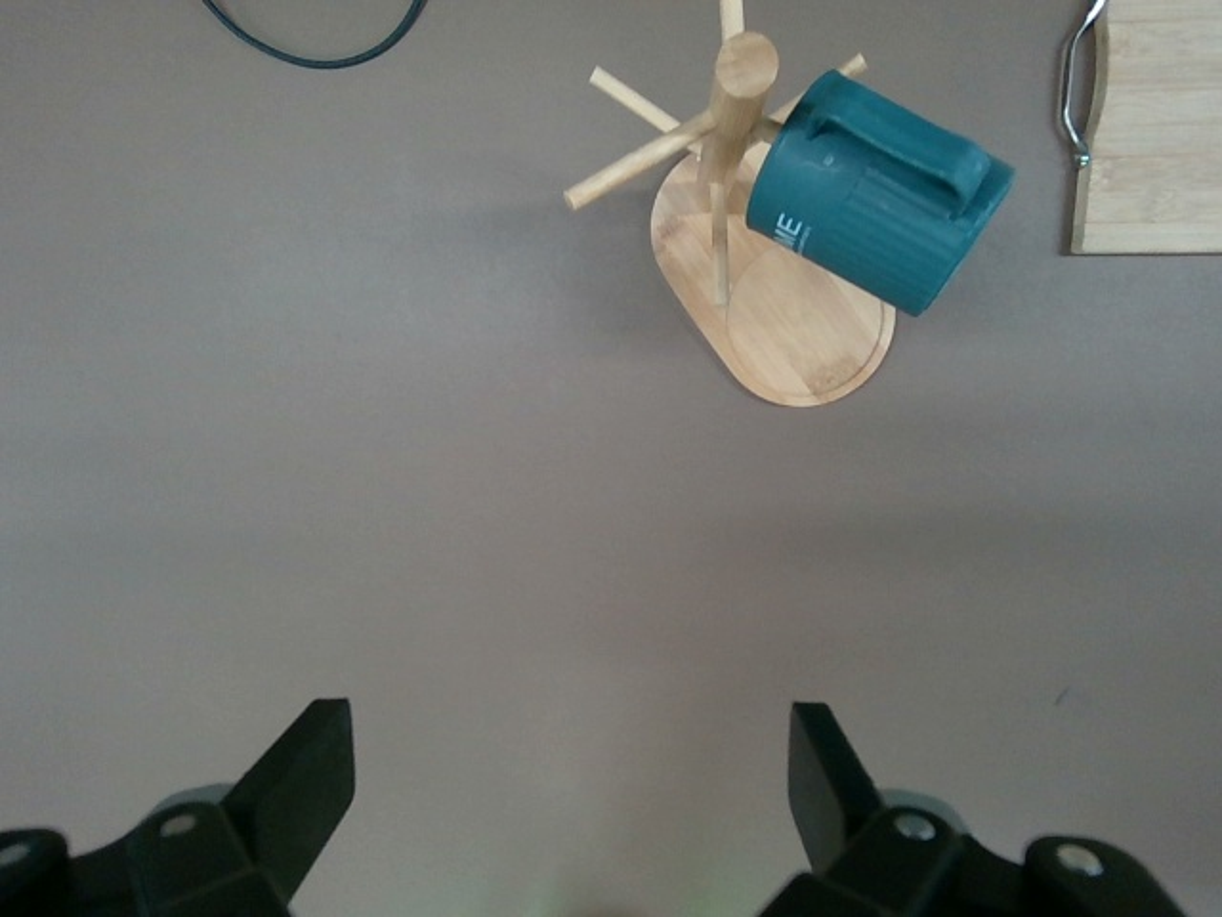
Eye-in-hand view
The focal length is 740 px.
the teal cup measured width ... 9.4 cm
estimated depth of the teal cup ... 31.1 cm
